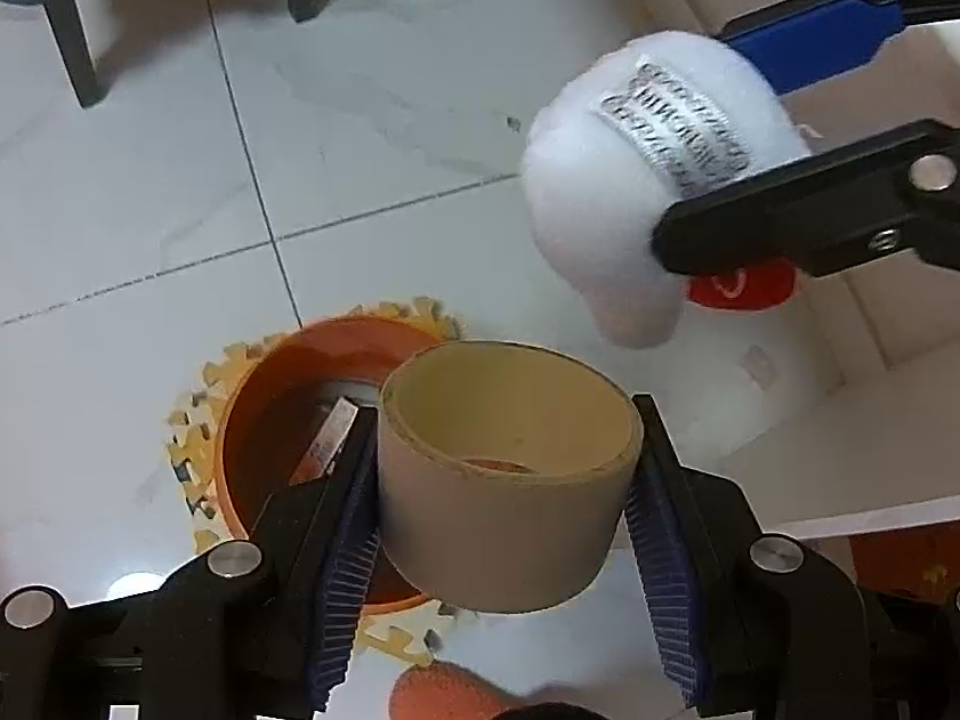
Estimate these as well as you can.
1. Which of the orange sock located at x=444, y=705 or the cardboard tape roll located at x=507, y=447 could the wrist camera touch with a shorter straight move?
Options: the orange sock | the cardboard tape roll
the cardboard tape roll
2. Which is safer from a crop that removes the bottom part of the photo, the orange sock located at x=444, y=705 or the cardboard tape roll located at x=507, y=447?
Options: the orange sock | the cardboard tape roll
the cardboard tape roll
